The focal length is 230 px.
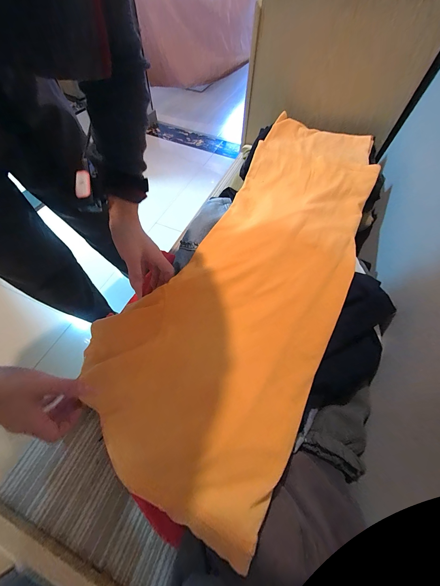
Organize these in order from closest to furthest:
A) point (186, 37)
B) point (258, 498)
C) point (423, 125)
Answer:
point (258, 498) → point (423, 125) → point (186, 37)

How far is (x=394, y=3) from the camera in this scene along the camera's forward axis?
52.8 cm

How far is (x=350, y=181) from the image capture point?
18.12 inches

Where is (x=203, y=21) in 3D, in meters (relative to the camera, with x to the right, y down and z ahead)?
(-0.094, -1.636, 1.229)

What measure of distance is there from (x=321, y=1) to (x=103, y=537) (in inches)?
54.17

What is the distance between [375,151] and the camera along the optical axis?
0.586 metres

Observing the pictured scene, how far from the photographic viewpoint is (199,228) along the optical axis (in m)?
0.445

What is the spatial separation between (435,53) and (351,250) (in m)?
0.487

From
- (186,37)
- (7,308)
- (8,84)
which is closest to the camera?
(8,84)

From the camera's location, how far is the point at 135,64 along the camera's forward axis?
0.259 metres

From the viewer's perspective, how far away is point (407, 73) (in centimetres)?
49.1

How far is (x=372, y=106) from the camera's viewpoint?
55.5 cm

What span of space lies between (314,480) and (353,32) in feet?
3.483

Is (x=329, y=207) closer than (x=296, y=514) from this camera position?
No

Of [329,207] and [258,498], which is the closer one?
[258,498]

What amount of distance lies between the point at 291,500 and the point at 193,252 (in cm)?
36.4

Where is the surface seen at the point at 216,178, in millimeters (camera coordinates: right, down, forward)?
(-22, -818, 1525)

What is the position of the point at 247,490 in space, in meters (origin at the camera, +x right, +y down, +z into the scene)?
(0.030, 0.202, 0.255)

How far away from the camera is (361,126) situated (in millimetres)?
578

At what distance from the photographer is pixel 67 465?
338 mm

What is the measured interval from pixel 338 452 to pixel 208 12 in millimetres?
2064

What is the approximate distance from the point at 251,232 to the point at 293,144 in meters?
0.309

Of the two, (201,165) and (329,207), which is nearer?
(329,207)
